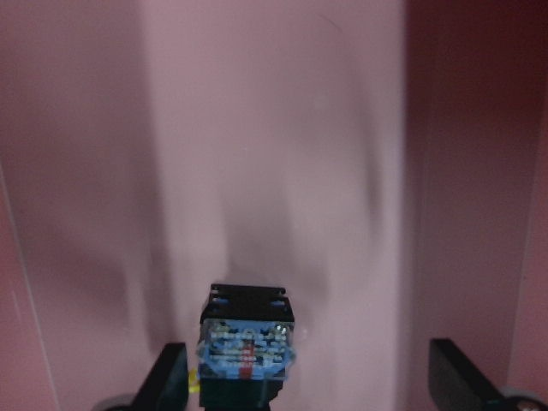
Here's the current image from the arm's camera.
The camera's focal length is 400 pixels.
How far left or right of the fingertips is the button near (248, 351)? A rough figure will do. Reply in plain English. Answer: 22 millimetres left, roughly.
